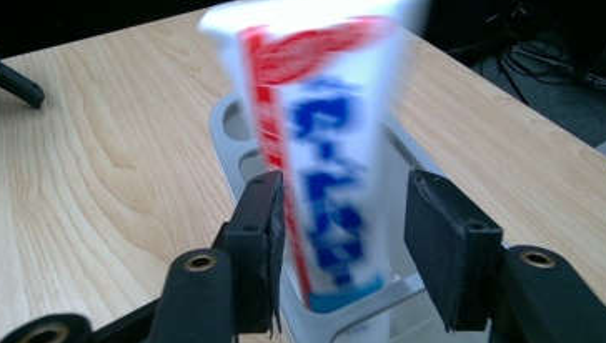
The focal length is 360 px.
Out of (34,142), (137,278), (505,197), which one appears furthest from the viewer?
(34,142)

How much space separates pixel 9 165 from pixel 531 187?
0.415 metres

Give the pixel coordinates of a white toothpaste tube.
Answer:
[322, 140]

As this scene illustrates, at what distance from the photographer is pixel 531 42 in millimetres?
1711

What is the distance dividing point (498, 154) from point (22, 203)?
1.232 ft

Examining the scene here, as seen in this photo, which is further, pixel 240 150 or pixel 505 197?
pixel 505 197

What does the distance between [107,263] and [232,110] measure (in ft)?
0.483

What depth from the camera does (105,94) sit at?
34.7 cm

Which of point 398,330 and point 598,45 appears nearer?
point 398,330

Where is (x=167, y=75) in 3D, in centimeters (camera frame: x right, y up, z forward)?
(-13.5, 9.6, 36.6)

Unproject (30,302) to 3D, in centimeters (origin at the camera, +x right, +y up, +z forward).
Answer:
(-16.3, -7.9, 22.2)

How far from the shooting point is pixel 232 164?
0.132 meters

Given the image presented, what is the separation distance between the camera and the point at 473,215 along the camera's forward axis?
7.3cm

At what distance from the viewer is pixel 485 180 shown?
0.285 m

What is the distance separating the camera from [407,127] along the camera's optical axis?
0.324m

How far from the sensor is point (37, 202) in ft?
0.881

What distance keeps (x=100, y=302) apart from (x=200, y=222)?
2.98 inches

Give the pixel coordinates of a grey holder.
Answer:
(232, 135)

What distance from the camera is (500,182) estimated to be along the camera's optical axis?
285 millimetres
